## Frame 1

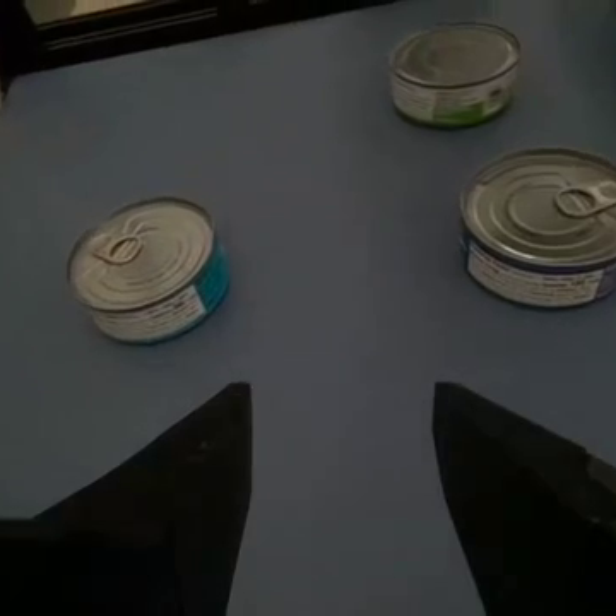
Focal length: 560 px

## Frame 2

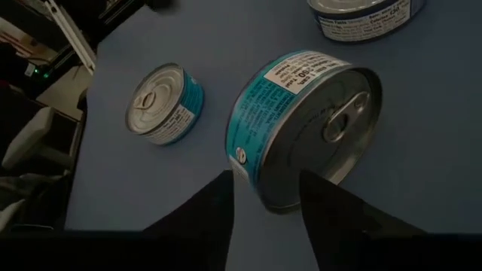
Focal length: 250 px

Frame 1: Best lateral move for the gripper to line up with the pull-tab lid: left.
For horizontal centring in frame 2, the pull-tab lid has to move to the left.
